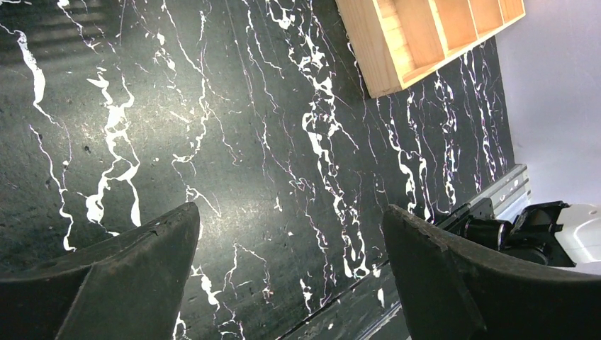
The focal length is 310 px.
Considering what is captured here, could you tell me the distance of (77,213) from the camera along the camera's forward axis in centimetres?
22.0

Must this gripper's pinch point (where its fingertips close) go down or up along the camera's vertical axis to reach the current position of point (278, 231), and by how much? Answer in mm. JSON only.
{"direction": "down", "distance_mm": 42}

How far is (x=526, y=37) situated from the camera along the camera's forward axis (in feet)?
1.96

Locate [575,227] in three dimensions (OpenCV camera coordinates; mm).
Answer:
(351, 68, 379)

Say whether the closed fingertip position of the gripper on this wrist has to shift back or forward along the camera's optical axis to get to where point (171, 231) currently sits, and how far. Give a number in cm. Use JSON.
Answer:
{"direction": "back", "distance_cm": 3.5}

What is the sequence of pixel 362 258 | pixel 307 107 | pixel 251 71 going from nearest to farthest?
pixel 251 71 → pixel 307 107 → pixel 362 258

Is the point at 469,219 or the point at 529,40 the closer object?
the point at 469,219

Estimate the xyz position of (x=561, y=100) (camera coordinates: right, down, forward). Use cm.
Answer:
(52.1, -14.1, 59.0)

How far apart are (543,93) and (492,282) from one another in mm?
730

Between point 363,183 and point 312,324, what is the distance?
0.18m

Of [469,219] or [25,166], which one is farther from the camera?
[469,219]

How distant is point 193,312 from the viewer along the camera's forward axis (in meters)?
0.27

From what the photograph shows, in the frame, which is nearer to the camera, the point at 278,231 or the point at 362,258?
the point at 278,231

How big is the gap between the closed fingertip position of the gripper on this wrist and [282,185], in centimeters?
17.2

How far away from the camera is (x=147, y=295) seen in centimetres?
9.7

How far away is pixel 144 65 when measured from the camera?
0.25 m

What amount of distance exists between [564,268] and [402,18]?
40.1 centimetres

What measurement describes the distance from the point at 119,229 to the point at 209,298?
0.324 ft

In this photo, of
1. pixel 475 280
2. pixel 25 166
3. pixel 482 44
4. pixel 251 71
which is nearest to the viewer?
pixel 475 280

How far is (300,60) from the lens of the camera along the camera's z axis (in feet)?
1.11

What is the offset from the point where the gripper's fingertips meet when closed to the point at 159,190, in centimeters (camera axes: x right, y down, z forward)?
(-10.9, -0.3, 10.3)

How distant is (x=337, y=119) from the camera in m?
0.37

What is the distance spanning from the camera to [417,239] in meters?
0.11

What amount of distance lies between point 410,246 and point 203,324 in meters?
0.23

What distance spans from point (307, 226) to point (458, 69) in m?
0.42

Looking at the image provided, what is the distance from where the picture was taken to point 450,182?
1.677ft

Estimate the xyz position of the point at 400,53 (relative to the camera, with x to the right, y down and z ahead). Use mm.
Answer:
(151, -171, 435)
